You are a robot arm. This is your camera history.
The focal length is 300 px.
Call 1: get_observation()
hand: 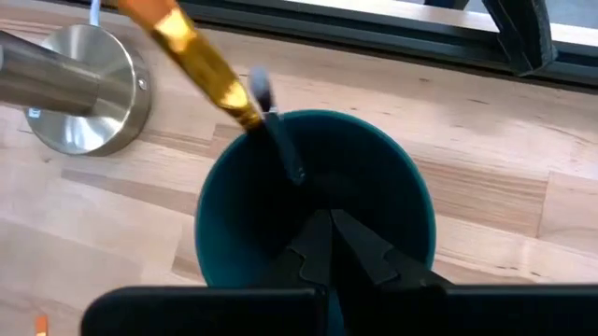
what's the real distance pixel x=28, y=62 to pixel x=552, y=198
approximately 32.2 centimetres
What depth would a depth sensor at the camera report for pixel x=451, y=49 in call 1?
approximately 19.3 centimetres
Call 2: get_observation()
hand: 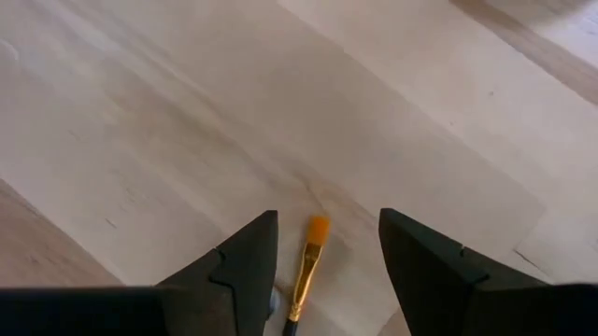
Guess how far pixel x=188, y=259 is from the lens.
approximately 12.7 centimetres
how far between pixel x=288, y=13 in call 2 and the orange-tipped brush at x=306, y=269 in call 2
approximately 10.8 centimetres
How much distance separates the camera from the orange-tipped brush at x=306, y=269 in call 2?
approximately 12.3 centimetres
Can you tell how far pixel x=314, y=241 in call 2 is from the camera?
approximately 12.3 centimetres
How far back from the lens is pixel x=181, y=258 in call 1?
approximately 21.7 centimetres
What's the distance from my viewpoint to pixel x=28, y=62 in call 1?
approximately 17.0 centimetres
